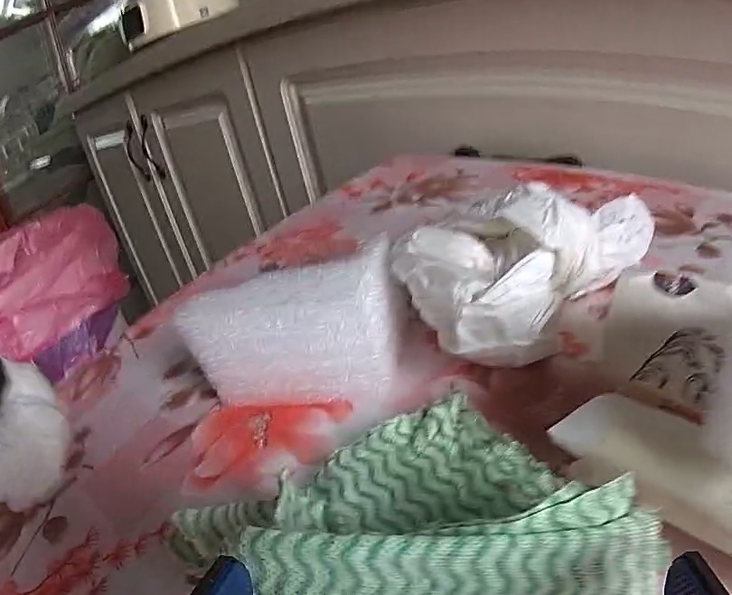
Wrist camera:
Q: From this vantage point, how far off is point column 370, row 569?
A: about 12.2 centimetres
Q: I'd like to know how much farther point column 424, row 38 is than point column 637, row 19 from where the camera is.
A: about 14.1 centimetres
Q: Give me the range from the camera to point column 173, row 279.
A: about 121.6 centimetres
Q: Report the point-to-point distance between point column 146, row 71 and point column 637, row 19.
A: about 72.6 centimetres
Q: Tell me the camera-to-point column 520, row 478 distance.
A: about 15.8 centimetres
